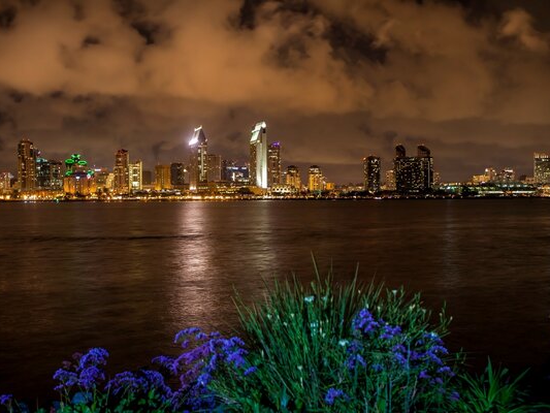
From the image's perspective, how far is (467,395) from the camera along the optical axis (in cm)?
591

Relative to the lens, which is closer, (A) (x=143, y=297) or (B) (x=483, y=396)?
(B) (x=483, y=396)

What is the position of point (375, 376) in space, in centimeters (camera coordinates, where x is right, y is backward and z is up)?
(98, -568, -166)

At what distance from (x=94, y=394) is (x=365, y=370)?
277 centimetres

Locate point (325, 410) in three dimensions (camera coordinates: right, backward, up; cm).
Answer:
(47, -535, -188)

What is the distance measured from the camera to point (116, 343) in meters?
14.6

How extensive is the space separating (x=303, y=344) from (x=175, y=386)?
17.0 ft

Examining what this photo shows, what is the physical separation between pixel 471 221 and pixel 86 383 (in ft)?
256

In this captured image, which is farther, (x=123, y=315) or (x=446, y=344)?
(x=123, y=315)

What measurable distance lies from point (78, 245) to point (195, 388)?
42.4 meters

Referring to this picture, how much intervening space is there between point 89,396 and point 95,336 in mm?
10031

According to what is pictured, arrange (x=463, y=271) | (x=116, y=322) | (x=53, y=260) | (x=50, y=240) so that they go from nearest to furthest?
1. (x=116, y=322)
2. (x=463, y=271)
3. (x=53, y=260)
4. (x=50, y=240)

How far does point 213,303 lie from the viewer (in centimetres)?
2035

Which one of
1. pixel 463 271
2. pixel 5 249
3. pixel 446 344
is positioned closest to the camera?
pixel 446 344

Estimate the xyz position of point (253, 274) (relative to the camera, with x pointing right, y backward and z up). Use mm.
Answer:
(-1080, -28888, -3371)

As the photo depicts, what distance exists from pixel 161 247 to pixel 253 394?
3878cm

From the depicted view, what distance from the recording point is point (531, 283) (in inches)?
959

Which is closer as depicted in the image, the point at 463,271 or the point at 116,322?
the point at 116,322

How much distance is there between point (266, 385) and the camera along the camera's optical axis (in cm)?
582

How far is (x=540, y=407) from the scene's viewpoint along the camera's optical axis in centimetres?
646

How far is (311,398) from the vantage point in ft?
18.6

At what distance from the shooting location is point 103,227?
7044cm

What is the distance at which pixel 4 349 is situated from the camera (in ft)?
45.9
